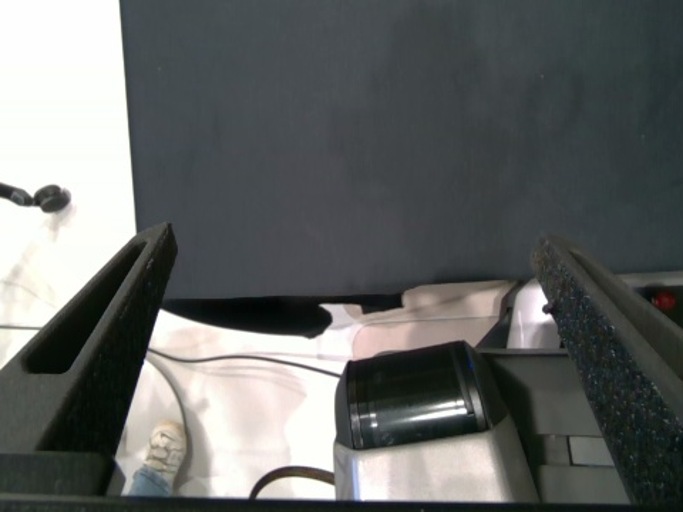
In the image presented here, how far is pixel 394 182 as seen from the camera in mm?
363

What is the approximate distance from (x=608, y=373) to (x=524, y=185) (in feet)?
0.88

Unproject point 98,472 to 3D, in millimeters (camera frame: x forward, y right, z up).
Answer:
(61, -33, -30)

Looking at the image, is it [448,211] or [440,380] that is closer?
[440,380]

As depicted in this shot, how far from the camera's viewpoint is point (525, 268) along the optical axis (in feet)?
1.12

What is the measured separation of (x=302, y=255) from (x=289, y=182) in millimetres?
61

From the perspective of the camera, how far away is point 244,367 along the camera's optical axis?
1224mm

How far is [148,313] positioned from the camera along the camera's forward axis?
0.10 meters

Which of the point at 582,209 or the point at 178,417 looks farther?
the point at 178,417

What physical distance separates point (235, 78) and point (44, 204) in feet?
4.11

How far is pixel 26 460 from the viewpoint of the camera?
0.06 meters

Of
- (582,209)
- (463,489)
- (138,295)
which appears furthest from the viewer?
(582,209)

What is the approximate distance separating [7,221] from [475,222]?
1592mm

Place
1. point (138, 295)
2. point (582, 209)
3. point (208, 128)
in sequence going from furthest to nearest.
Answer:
point (208, 128) → point (582, 209) → point (138, 295)

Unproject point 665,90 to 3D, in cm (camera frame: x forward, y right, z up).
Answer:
(31.9, 21.6, 11.1)

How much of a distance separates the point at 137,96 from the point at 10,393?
16.10 inches

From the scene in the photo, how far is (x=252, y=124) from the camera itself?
1.278 feet

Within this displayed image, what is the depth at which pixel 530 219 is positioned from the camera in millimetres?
340

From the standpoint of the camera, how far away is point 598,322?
0.319 feet

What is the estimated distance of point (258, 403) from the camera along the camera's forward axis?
1.21m

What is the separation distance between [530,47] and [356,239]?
0.19 metres

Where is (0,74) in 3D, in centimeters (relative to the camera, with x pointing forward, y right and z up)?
(141.4, -109.8, 58.6)

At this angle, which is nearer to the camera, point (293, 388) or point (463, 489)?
point (463, 489)
